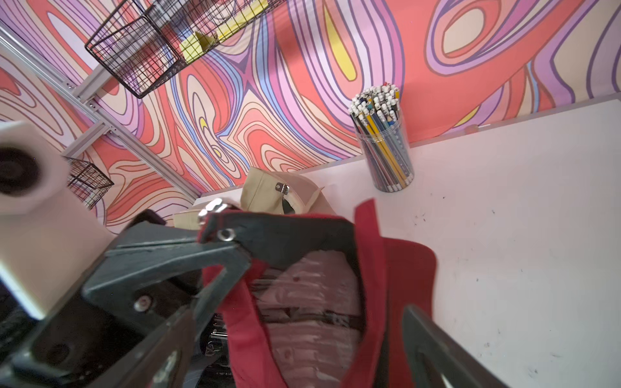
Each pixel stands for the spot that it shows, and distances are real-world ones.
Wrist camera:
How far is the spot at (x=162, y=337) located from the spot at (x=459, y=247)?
About 41.2cm, straight-line.
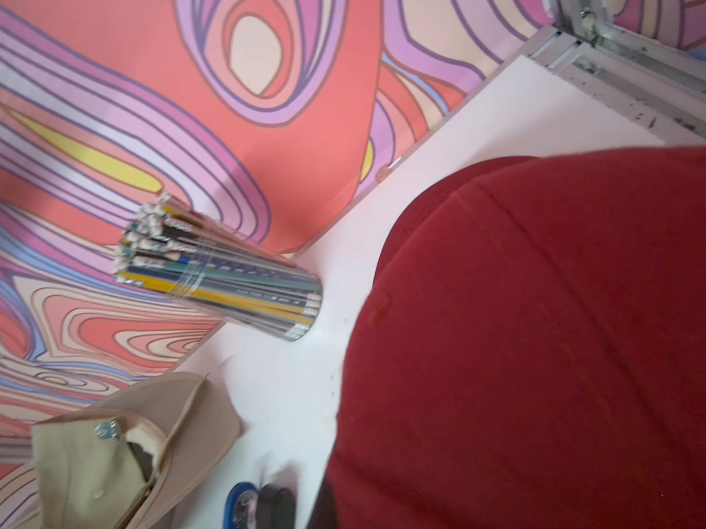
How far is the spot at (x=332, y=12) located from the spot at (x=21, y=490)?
About 103.4cm, straight-line.
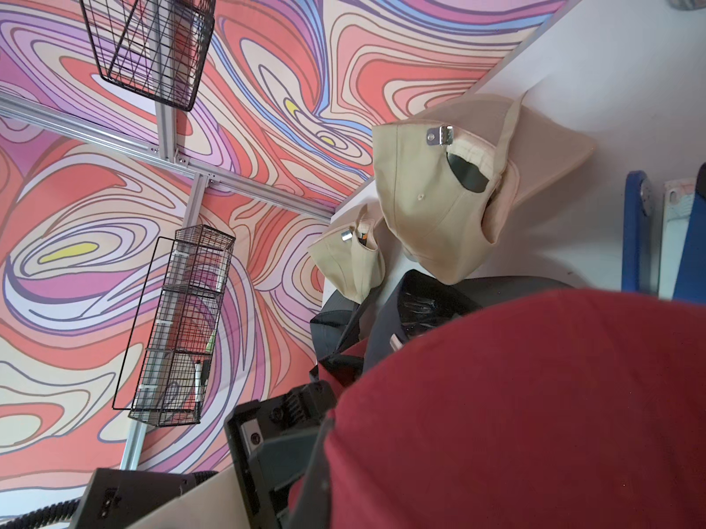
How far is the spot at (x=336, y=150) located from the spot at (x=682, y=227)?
About 58.7cm, straight-line.
